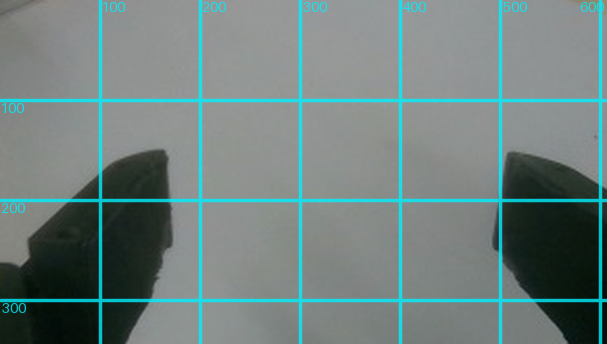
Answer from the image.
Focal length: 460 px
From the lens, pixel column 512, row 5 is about 31 centimeters away.
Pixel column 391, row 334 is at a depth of 18 centimeters.
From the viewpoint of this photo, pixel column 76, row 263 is 6 centimeters away.
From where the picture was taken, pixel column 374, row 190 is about 22 centimeters away.
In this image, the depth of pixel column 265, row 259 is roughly 20 centimeters.
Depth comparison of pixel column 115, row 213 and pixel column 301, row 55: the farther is pixel column 301, row 55.
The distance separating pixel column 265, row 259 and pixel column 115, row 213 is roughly 14 centimeters.
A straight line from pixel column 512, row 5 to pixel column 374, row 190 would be 19 centimeters long.
